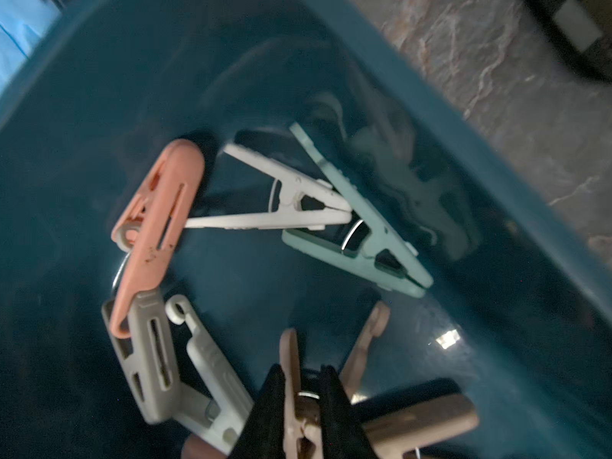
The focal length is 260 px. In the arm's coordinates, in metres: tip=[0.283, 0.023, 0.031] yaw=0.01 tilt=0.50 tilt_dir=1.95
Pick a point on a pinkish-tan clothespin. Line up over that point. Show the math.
Pinkish-tan clothespin: pixel (292, 357)
Going straight down, the gripper lands at: (315, 353)
Offset right in the picture ≈ -0.009 m
Offset up in the picture ≈ 0.001 m
Picture right, in the arm's axes = (cos(yaw), sin(yaw)) = (cos(0.01), sin(0.01)) = (1.000, 0.010)
Picture up, in the arm's axes = (-sin(yaw), cos(yaw)) = (-0.010, 1.000)
Move = offset right * picture right + offset up * picture up = -0.009 * (1.000, 0.010) + 0.001 * (-0.010, 1.000) = (-0.009, 0.001) m
New position = tip + move = (0.283, 0.023) + (-0.009, 0.001) = (0.274, 0.024) m
Distance to move = sqrt((-0.009)^2 + 0.001^2) = 0.009 m
Lined up already (within 0.02 m)? 0.009 < 0.02, so yes
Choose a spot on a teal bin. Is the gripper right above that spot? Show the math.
Teal bin: pixel (70, 119)
Going straight down, the gripper lands at: (315, 353)
Offset right in the picture ≈ -0.060 m
Offset up in the picture ≈ 0.080 m
Picture right, in the arm's axes = (cos(yaw), sin(yaw)) = (cos(0.01), sin(0.01)) = (1.000, 0.010)
Picture up, in the arm's axes = (-sin(yaw), cos(yaw)) = (-0.010, 1.000)
Move = offset right * picture right + offset up * picture up = -0.060 * (1.000, 0.010) + 0.080 * (-0.010, 1.000) = (-0.061, 0.079) m
New position = tip + move = (0.283, 0.023) + (-0.061, 0.079) = (0.222, 0.102) m
Distance to move = sqrt((-0.061)^2 + 0.079^2) = 0.100 m
Lined up (within 0.02 m)? 0.100 >= 0.02, so no
